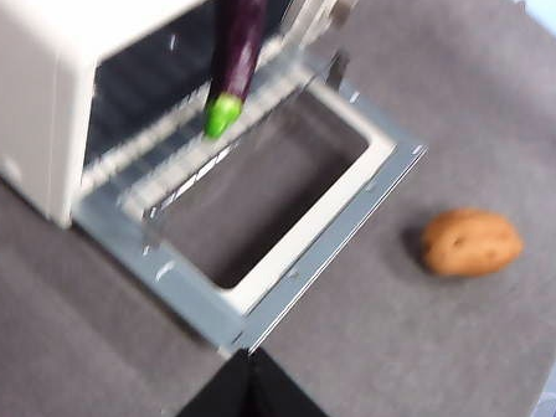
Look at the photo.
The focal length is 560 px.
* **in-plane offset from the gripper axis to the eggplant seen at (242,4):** Left 0.007 m, up 0.097 m.
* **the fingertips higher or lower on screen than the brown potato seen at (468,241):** Lower.
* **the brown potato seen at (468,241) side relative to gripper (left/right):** Right.
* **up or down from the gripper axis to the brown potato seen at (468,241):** Down.
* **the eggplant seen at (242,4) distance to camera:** 0.417 m.
